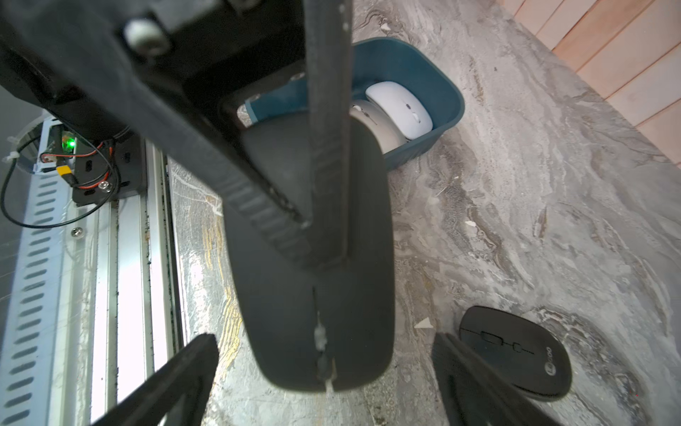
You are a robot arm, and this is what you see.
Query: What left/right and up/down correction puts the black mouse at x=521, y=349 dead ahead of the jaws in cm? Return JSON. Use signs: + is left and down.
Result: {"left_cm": -17.0, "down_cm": 10.9}
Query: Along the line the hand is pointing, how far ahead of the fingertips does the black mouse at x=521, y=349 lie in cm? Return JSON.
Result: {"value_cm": 7.5}
